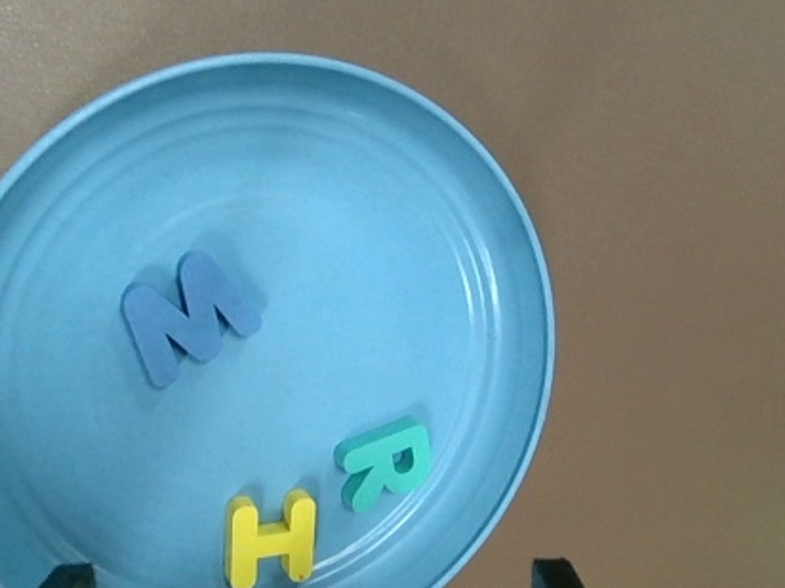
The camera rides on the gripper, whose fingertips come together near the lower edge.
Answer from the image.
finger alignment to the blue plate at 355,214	0.8 centimeters right; 7.9 centimeters up
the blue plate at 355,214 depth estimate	24.9 centimeters
